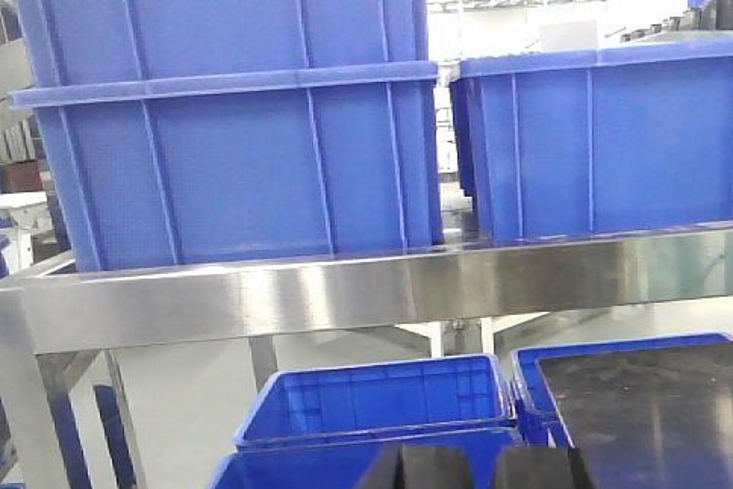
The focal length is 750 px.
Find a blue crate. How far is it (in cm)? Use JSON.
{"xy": [209, 167], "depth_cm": 64.6}
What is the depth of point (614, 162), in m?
0.68
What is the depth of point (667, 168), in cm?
68.3
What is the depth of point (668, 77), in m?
0.66
